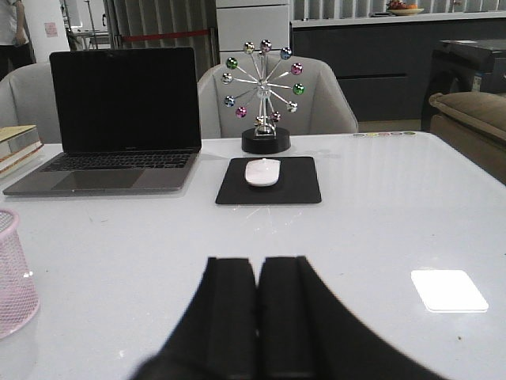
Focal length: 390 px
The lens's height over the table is 266 millimeters.
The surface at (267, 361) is 201 millimeters above the table.
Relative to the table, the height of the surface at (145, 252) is 0 millimeters.
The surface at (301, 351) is 201 millimeters above the table.
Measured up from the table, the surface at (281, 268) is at 199 millimeters.
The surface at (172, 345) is 205 millimeters above the table.
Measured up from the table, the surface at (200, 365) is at 206 millimeters.
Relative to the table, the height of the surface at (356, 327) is 204 millimeters.
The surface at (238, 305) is 202 millimeters above the table.
